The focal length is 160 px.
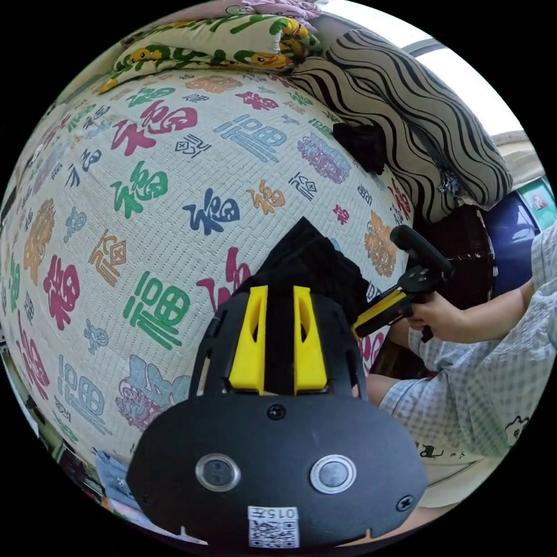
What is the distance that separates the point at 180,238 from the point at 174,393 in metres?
0.285

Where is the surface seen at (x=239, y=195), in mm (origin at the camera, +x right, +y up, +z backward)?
(-83, 183, -300)

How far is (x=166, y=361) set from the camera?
22.6cm

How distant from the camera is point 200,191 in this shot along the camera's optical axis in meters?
0.266

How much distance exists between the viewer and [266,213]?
0.322m

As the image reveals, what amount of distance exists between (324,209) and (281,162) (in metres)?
0.167

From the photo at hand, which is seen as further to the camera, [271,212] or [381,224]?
[381,224]

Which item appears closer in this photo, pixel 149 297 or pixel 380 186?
pixel 149 297

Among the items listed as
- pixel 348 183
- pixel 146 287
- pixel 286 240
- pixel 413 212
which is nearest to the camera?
pixel 146 287

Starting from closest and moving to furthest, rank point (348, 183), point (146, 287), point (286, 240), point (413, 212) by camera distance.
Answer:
1. point (146, 287)
2. point (286, 240)
3. point (348, 183)
4. point (413, 212)

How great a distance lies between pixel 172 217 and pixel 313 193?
33.6cm

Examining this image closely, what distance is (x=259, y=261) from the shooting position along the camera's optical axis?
309 millimetres

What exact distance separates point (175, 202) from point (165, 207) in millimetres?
22

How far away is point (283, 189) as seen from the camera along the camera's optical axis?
34.5 cm

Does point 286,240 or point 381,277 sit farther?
point 381,277

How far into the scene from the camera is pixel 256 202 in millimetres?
315

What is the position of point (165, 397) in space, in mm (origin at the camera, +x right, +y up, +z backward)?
(-216, -214, -215)

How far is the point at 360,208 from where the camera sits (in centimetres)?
47.0

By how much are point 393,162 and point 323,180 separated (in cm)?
62.7

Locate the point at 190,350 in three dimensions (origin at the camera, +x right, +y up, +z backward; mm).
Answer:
(-158, -116, -247)

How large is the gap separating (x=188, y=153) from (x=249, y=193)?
17.6 centimetres

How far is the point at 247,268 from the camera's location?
0.300m

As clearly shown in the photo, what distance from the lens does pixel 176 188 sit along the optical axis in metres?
0.245
